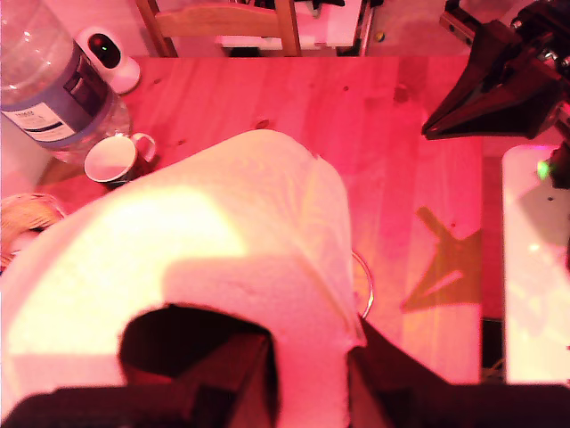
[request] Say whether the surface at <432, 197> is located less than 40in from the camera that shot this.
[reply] yes
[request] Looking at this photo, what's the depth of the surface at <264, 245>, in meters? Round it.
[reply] 0.09m
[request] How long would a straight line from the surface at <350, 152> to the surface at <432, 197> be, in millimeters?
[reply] 141mm
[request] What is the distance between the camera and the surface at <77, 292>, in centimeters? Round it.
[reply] 9cm
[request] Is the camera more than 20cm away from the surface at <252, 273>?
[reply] no
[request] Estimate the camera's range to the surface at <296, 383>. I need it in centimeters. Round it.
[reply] 10cm
